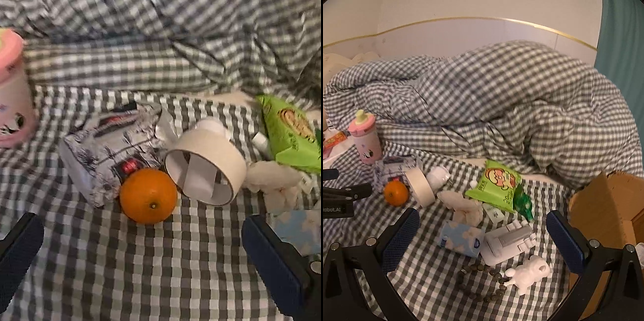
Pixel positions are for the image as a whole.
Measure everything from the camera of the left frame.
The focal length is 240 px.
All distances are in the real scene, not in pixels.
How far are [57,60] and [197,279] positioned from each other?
316mm

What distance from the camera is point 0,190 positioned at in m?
0.23

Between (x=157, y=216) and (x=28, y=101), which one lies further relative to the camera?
(x=28, y=101)

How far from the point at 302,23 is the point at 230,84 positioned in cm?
15.7

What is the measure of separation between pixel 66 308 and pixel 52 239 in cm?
6.8

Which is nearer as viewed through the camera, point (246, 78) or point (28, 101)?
point (28, 101)

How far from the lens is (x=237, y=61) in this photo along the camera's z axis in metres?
0.34

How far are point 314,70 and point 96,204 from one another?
383 millimetres

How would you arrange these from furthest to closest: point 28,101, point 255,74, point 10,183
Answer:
1. point 255,74
2. point 28,101
3. point 10,183

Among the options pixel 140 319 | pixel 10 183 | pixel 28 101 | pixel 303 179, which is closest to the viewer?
pixel 140 319

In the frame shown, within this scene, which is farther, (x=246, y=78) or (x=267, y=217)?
(x=246, y=78)

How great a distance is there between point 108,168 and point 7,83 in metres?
0.14

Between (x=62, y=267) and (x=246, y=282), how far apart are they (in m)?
0.18

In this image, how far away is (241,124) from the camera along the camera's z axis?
1.108 ft

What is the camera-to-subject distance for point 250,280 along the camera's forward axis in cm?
21.7

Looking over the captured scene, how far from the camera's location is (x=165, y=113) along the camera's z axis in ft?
0.93

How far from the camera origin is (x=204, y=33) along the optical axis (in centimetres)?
28.8

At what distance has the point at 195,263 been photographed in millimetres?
222

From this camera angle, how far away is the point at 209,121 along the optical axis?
285 millimetres

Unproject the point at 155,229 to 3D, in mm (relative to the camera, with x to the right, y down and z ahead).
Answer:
(-5, 69, 239)

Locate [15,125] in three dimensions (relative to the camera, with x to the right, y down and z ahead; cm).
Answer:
(-17.5, -4.1, 25.4)

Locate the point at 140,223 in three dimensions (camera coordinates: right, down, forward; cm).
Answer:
(-2.0, 6.4, 23.9)

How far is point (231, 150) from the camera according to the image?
21.4 centimetres
